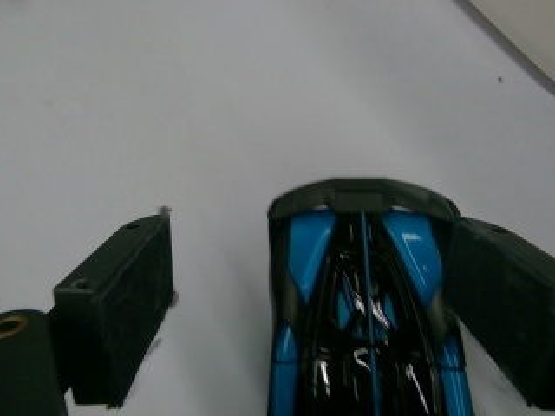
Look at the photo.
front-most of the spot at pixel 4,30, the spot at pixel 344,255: the spot at pixel 344,255
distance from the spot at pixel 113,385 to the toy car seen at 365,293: 3.4 inches
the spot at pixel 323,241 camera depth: 5.4 inches
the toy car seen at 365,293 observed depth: 5.0 inches
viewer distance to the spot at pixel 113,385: 2.6 inches
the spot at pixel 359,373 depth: 4.6 inches
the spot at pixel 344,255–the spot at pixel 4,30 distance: 10.3 inches
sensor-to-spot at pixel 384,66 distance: 8.4 inches
